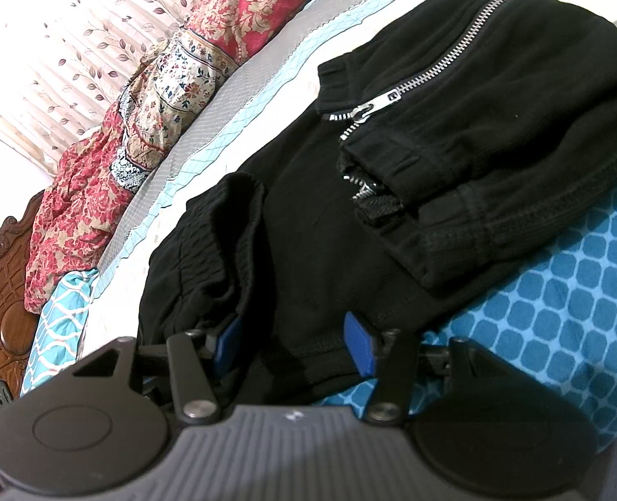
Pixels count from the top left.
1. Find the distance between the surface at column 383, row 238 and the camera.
128 mm
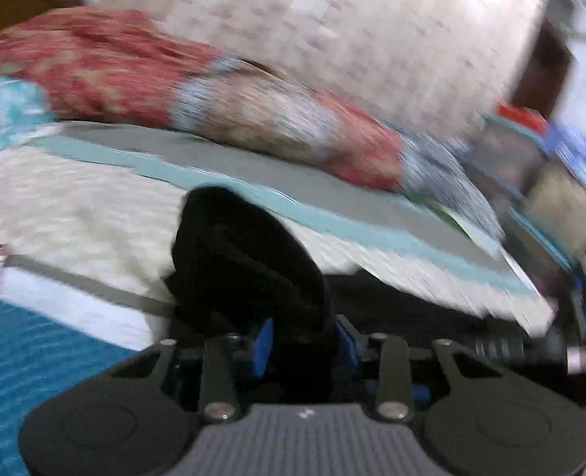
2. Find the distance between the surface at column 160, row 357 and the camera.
77 mm
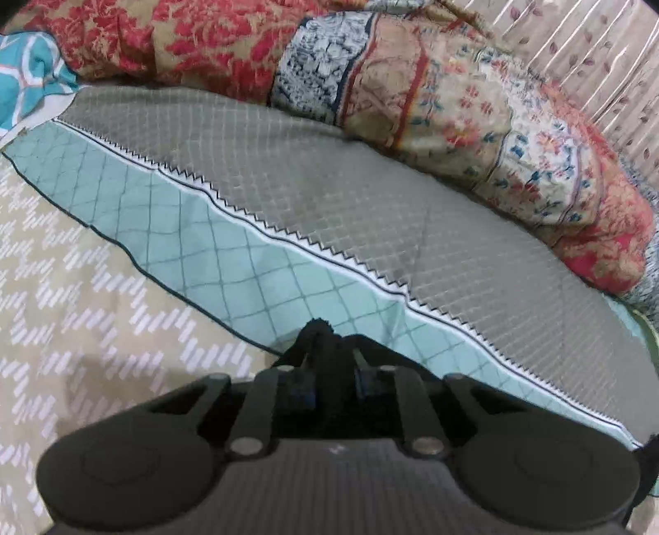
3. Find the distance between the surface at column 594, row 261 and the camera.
374 mm
